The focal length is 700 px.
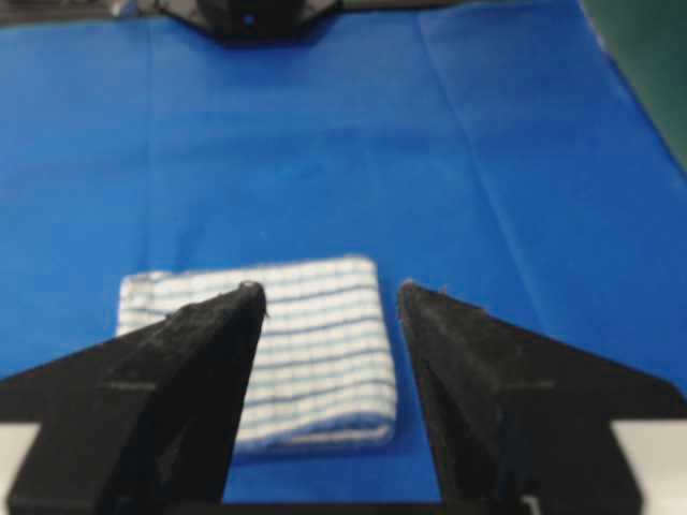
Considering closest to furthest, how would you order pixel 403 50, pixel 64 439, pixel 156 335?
pixel 64 439
pixel 156 335
pixel 403 50

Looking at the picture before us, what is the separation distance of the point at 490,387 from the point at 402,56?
26.08 inches

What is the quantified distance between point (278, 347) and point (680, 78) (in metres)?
0.473

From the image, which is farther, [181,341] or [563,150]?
[563,150]

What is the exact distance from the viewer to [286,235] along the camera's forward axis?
55.1cm

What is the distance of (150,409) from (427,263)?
46.0 centimetres

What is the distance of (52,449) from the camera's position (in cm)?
7.8

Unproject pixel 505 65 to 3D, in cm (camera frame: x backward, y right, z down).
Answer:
(-70.8, 17.0, -20.5)

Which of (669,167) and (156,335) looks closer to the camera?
(156,335)

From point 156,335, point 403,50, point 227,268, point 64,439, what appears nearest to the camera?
point 64,439

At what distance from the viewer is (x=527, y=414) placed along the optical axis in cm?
8.3

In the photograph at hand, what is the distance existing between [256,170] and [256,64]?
0.153m

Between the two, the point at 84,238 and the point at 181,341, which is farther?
the point at 84,238

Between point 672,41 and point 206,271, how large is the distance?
1.677ft

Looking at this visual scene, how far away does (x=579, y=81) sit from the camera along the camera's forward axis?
2.286ft

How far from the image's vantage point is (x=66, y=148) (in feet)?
2.009

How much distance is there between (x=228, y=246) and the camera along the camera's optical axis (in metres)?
0.542

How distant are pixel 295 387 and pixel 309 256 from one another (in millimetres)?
122

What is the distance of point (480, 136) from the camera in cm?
63.7

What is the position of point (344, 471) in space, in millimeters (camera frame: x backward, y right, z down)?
(-423, 4, 123)

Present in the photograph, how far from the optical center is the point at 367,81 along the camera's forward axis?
0.687m

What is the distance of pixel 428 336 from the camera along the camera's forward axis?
13.0cm

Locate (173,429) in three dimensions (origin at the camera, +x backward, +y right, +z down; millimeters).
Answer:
(-90, -21, 21)
